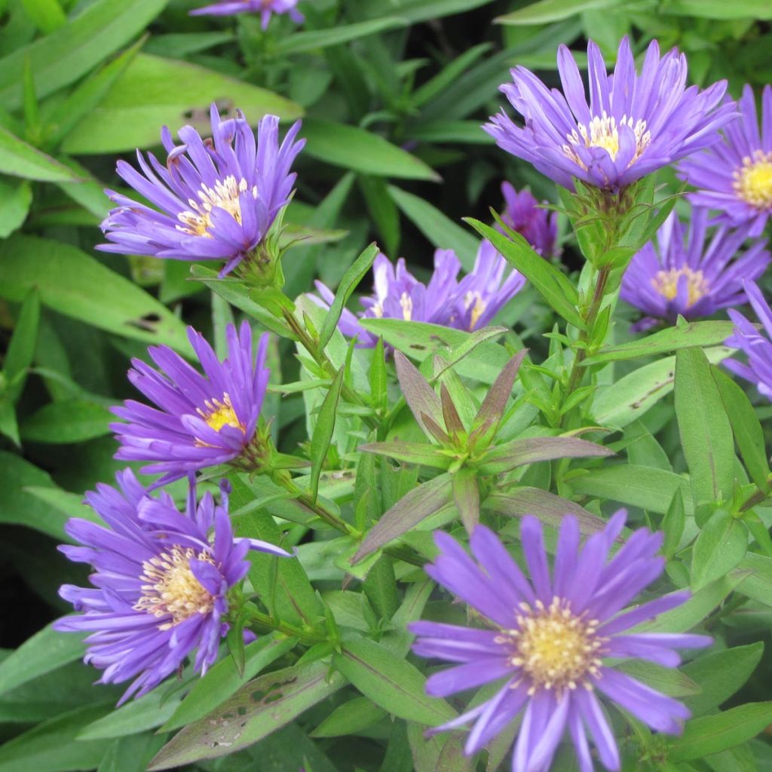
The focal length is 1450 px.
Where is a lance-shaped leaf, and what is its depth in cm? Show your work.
Pixel: (538, 452)
Opposite edges: (482, 460), (612, 451)
Size in the image = sqrt((612 - 482)**2 + (460 - 451)**2) = 130 px
Actual size ~ 2.0 cm
Distance from the camera = focal length * actual size / size in the image = 1450 * 2.0 / 130 = 22.3 cm
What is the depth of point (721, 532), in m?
0.230
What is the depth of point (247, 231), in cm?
22.7
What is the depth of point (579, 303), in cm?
24.2
